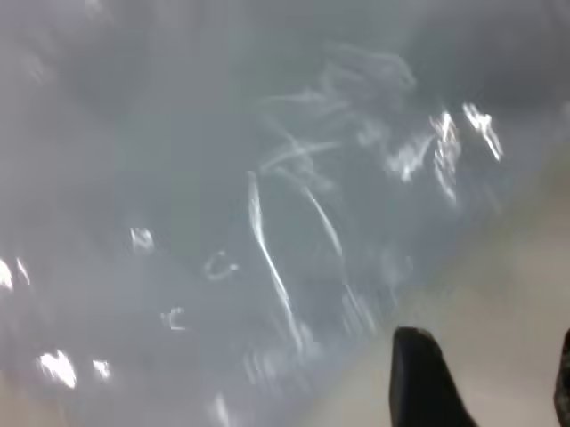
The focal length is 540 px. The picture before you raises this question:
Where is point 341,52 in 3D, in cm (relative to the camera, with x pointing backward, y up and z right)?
(-16.1, 4.9, 1.8)

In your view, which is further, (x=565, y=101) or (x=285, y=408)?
(x=285, y=408)

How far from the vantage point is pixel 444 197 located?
16.5 centimetres

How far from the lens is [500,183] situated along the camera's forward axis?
16.0 centimetres

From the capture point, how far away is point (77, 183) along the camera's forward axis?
7.48 inches

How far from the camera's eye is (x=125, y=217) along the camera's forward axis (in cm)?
18.9

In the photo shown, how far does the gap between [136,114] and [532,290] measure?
13.7 cm

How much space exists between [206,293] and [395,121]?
8.7 centimetres

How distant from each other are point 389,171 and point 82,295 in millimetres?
121

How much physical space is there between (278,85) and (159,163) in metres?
0.05

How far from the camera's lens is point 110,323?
0.668 ft

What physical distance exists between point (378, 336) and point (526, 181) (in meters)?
0.07

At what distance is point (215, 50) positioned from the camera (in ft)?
0.55

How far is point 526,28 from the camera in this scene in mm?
149

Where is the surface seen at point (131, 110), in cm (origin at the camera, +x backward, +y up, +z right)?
(-17.9, 3.5, -4.9)

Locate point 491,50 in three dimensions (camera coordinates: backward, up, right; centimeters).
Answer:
(-15.2, 4.7, 5.9)

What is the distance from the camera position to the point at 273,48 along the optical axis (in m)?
0.16

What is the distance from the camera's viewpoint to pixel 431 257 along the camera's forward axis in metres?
0.17

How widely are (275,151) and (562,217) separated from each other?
0.09 m
